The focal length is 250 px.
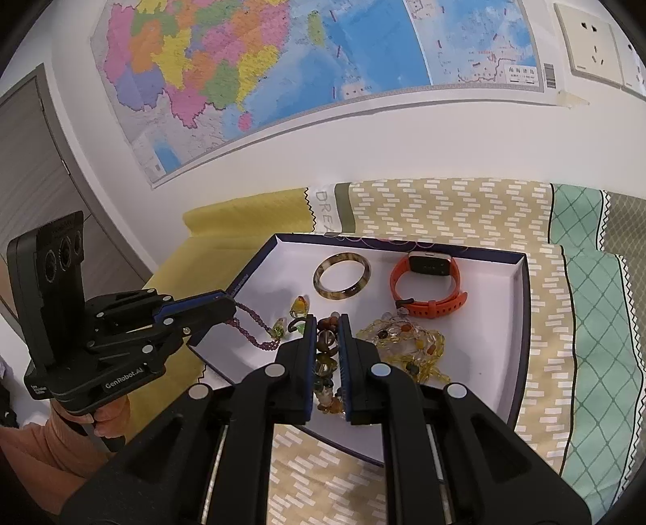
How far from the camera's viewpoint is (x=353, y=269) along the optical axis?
0.879 ft

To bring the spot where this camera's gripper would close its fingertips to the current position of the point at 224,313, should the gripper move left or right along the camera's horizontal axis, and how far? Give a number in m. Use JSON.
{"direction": "left", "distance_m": 0.072}

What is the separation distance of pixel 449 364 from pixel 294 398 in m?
0.141

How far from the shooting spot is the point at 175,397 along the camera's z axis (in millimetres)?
216

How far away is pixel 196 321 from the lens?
0.143 meters

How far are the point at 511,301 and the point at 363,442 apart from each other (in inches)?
6.55

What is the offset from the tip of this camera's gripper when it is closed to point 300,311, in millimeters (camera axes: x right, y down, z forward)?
(-27, 16, 116)

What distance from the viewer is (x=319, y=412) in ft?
0.550

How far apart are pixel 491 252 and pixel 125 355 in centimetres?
27.6

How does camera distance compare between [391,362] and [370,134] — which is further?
[370,134]

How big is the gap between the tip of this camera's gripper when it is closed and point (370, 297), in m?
0.113

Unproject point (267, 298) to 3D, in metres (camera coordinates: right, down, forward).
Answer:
(-0.068, 0.045, 0.284)

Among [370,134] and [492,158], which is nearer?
[492,158]

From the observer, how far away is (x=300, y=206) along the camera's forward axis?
385 millimetres

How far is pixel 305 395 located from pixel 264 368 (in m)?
0.018

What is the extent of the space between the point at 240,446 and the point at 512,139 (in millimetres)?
328

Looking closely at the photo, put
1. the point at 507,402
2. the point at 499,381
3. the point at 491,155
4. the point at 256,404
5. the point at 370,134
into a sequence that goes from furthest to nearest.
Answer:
the point at 370,134 → the point at 491,155 → the point at 499,381 → the point at 507,402 → the point at 256,404

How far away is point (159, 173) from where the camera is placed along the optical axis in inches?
21.72

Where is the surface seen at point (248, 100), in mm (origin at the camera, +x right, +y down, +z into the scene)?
(-116, -239, 303)

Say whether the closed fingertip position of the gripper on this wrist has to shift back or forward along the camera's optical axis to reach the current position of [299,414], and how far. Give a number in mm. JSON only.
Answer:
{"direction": "back", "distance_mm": 63}

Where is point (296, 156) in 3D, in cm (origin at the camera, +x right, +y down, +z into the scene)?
(-4.4, -15.6, 35.1)

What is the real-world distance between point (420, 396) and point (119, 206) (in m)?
1.448

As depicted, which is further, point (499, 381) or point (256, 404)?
point (499, 381)

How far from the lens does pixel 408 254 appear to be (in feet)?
0.743

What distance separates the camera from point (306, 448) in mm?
149

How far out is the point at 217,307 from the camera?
0.513 feet

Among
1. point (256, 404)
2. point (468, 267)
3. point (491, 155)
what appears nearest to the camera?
point (256, 404)
